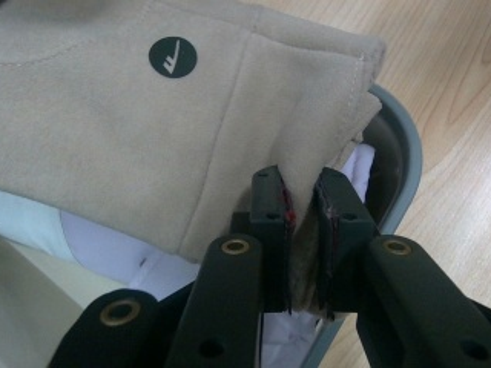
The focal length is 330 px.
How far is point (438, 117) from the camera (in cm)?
21.6
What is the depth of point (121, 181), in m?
0.104
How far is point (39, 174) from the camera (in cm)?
10.5
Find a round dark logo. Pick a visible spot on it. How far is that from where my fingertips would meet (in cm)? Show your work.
Where the fingertips would meet: at (294, 206), depth ≈ 11.4 cm
Round dark logo: at (171, 55), depth ≈ 13.9 cm
Forward = object depth - fingertip depth = 13.9 - 11.4 = 2.5 cm
Right of the fingertips ≈ -4.9 cm
Down from the fingertips ≈ -6.1 cm
Total distance = √(forward² + right² + down²) = √(2.5² + (-4.9)² + (-6.1)²) = 8.2 cm
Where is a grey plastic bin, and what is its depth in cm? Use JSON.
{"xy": [390, 134], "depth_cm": 13.8}
